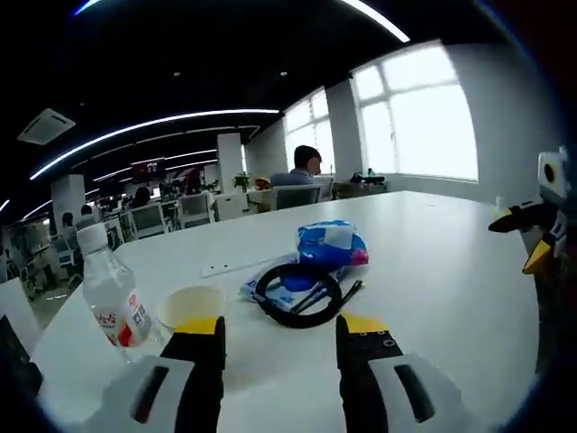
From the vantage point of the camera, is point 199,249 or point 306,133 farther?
point 306,133

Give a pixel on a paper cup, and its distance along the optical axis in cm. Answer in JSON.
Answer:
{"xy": [187, 308], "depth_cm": 17.8}

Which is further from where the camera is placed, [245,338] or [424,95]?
[424,95]

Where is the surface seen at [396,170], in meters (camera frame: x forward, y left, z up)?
(2.369, -1.612, 0.832)

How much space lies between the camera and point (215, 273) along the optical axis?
406 millimetres

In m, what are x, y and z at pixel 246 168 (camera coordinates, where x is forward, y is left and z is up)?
(6.013, 1.304, 1.968)

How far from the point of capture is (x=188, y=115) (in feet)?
10.56

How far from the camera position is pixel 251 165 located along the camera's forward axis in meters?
6.11

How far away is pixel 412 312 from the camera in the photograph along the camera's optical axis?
0.21 metres

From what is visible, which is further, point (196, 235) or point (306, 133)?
point (306, 133)

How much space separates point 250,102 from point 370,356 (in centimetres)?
525.6

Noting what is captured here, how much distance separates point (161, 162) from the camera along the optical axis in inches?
130.00

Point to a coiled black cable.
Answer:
[297,295]

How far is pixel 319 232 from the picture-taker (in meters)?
0.36

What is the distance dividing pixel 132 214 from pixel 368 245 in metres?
2.80

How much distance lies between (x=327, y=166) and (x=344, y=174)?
637 millimetres

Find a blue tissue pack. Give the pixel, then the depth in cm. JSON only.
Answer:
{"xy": [331, 244], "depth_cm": 34.6}

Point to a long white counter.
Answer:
(451, 271)

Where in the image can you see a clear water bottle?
(110, 298)

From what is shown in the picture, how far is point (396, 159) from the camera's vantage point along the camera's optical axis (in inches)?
91.27

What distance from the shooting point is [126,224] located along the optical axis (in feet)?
9.08

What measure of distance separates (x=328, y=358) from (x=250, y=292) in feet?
0.55
